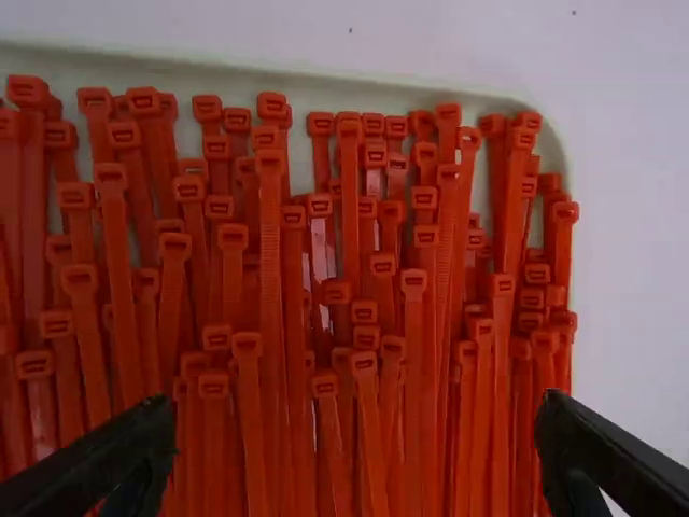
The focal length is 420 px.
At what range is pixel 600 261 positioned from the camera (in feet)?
0.639

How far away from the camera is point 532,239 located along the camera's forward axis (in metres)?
0.177

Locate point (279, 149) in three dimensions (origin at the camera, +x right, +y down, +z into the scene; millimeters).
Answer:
(-25, -37, 139)

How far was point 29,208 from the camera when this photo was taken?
124mm

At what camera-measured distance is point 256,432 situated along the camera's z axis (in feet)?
0.450

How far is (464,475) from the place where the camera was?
158 millimetres

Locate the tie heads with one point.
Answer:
(324, 292)

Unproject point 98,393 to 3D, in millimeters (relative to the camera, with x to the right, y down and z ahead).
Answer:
(-78, 40, 128)

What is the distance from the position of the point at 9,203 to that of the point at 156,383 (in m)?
0.069

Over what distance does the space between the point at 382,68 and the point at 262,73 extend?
49 mm

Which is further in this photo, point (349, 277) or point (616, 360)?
point (616, 360)

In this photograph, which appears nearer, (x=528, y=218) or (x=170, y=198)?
(x=170, y=198)

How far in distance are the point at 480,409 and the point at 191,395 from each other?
10.4cm

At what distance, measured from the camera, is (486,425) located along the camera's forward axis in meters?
0.160

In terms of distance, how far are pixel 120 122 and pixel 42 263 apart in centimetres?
4.9

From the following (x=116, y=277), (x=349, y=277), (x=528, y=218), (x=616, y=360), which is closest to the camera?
(x=116, y=277)

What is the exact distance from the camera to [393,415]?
14.7cm

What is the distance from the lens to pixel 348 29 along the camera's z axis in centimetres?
16.2
